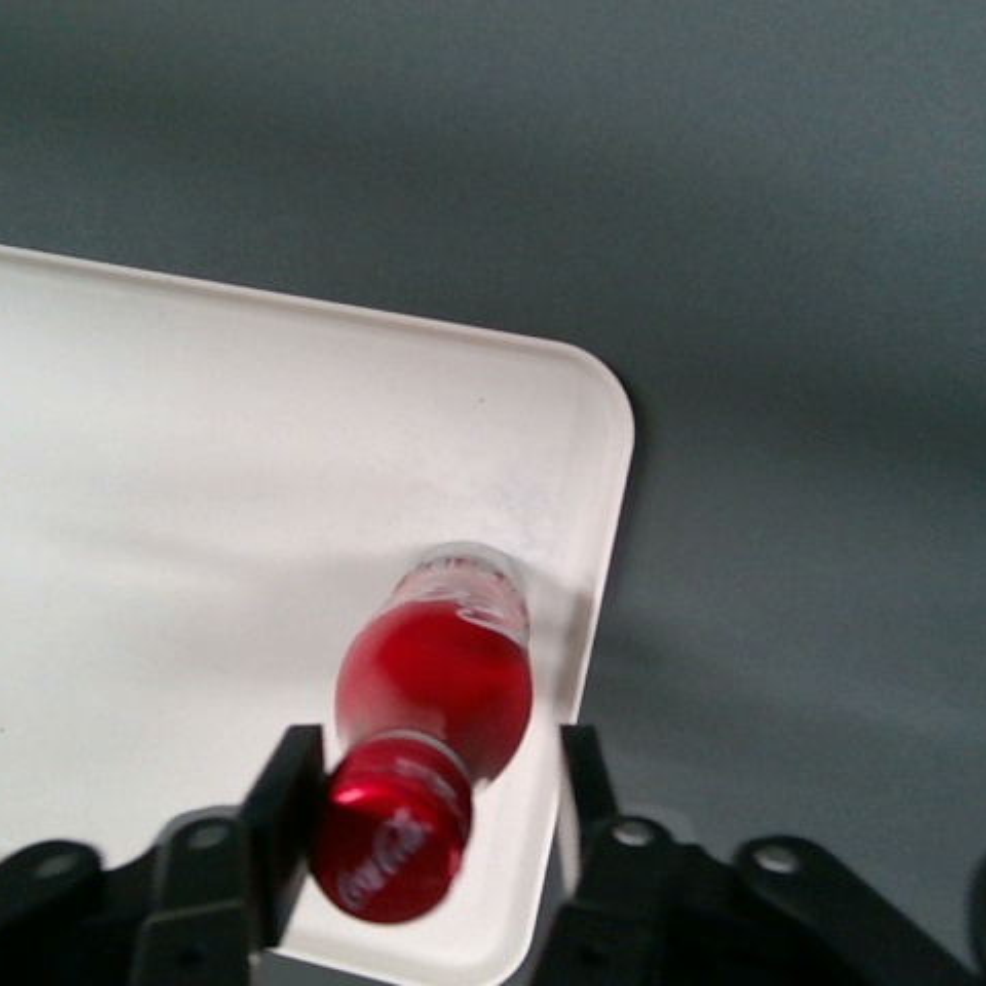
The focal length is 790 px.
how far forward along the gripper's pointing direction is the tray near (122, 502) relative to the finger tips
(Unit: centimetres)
17.7
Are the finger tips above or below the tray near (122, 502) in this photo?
below
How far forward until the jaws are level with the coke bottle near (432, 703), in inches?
0.7
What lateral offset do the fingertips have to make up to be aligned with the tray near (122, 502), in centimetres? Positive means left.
+14.0
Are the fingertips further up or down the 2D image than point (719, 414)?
down
